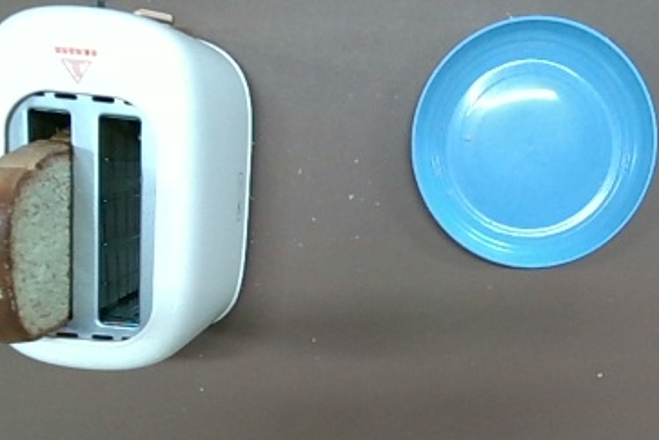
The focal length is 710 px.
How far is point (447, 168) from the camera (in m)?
0.582
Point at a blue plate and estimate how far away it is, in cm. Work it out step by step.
Location: (532, 135)
Opposite edges: (534, 17), (534, 266)
Apparent size = 266 - 17 = 249 px
True size ≈ 19.8 cm
Distance from the camera = focal length · true size / apparent size = 710 · 19.8 / 249 = 56.5 cm
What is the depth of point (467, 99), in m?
0.571
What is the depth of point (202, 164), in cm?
44.2
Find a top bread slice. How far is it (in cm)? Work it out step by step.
Location: (20, 200)
Opposite edges: (20, 148), (20, 340)
Apparent size = 340 - 148 = 192 px
True size ≈ 10.5 cm
Distance from the camera = focal length · true size / apparent size = 710 · 10.5 / 192 = 38.8 cm
